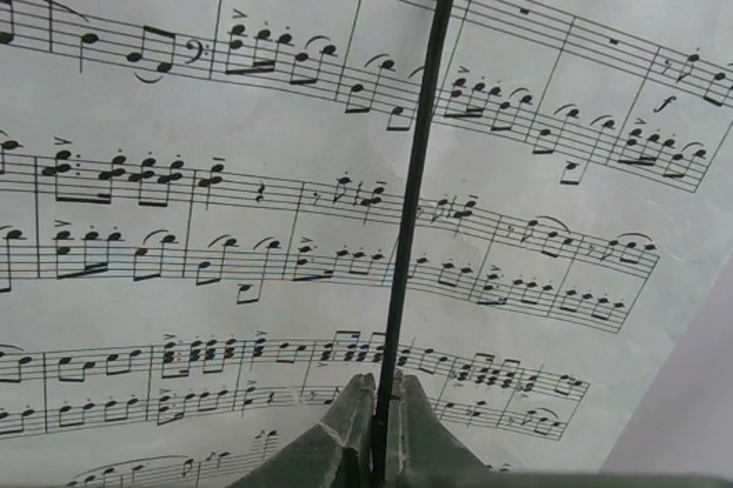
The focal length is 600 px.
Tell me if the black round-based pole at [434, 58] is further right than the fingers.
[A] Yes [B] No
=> [A]
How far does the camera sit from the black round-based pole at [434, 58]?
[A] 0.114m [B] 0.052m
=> [A]
